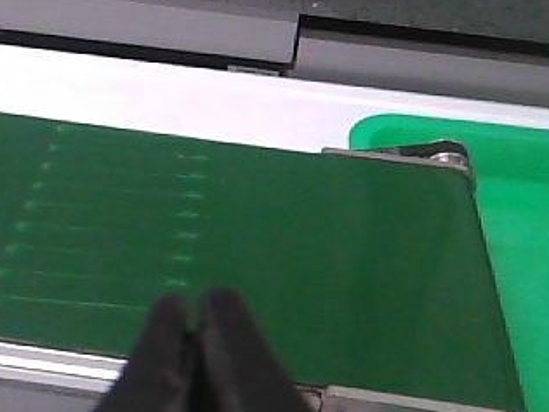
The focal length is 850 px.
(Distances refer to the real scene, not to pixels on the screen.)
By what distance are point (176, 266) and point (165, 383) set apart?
286mm

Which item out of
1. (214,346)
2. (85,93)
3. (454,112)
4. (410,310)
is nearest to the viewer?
(214,346)

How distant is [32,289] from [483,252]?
0.203 m

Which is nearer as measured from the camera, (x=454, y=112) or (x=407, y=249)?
(x=407, y=249)

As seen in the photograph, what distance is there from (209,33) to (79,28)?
9.8cm

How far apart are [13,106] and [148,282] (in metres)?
0.258

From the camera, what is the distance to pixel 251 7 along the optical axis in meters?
0.602

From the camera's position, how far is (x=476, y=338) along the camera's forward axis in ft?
1.194

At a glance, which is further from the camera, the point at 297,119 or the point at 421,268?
the point at 297,119

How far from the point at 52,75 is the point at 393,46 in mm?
249

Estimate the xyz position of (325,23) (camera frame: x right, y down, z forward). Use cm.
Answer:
(3.8, -13.4, 62.4)

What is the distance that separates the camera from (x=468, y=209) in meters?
0.429

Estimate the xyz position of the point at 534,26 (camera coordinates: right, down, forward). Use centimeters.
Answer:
(17.9, -12.4, 60.5)

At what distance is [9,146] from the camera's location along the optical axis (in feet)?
1.379

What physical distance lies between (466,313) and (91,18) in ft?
1.214

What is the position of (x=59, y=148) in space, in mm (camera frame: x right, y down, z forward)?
(-108, -29, 425)

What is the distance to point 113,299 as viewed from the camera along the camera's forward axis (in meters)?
0.353

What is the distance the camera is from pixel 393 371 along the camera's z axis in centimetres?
34.5

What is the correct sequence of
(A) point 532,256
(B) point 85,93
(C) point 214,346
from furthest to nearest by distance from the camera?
(B) point 85,93 → (A) point 532,256 → (C) point 214,346

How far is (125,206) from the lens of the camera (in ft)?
1.307

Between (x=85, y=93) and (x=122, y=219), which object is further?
(x=85, y=93)

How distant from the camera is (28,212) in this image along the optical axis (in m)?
0.386

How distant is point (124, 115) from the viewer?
0.578m
